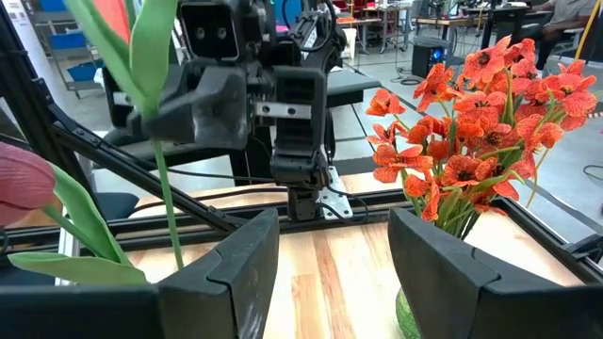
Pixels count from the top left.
To line the dark red tulip at (x=25, y=170) up with the gripper, the robot's other arm would have to move it in this image to the right.
To align with the gripper, the green leaf at (x=82, y=269) must be shifted in the image frame to the right.
best vertical move in the frame to get closer to the green leaf at (x=82, y=269): down
Considering only the image's vertical axis, the way the dark red tulip at (x=25, y=170) lies from the green leaf at (x=82, y=269) is up.
